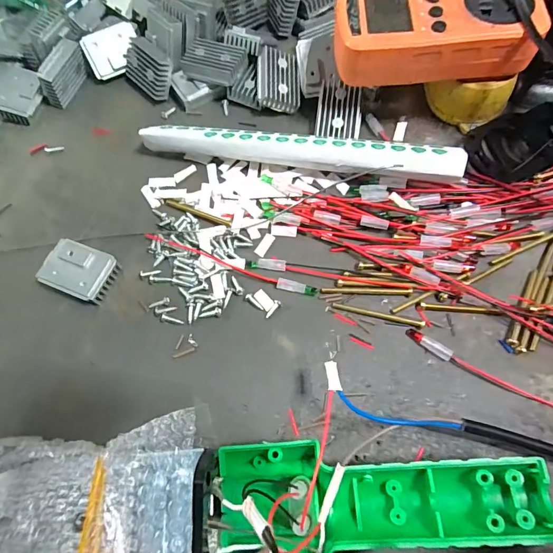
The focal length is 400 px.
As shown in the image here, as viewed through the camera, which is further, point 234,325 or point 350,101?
point 350,101

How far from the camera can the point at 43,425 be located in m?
0.232

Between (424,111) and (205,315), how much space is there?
23.6cm

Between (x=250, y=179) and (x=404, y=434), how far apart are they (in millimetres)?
198

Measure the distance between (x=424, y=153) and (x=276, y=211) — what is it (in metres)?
0.104

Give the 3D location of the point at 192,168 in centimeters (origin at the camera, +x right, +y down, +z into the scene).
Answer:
(-6.4, -8.2, 29.9)

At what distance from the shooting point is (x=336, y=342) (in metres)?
0.242

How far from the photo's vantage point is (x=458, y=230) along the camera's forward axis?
26.3 cm

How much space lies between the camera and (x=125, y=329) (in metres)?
0.254

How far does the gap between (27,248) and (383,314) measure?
248 mm

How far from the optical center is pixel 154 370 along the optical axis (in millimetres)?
242

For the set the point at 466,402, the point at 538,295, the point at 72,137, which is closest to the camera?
the point at 466,402

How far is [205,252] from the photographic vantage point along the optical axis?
26.8cm

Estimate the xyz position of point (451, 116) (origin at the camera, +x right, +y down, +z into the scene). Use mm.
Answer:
(131, -120, 296)

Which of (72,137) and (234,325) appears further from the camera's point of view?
(72,137)

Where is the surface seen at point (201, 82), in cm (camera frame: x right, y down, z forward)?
(-6.1, -15.7, 31.9)

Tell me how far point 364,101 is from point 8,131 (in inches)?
11.64

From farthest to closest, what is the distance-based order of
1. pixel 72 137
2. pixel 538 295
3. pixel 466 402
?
pixel 72 137
pixel 538 295
pixel 466 402

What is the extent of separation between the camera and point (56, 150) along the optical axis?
1.044 feet

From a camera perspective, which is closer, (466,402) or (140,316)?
(466,402)

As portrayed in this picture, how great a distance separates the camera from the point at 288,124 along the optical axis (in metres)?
0.318

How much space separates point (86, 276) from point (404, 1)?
0.274m

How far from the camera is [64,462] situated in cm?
20.3
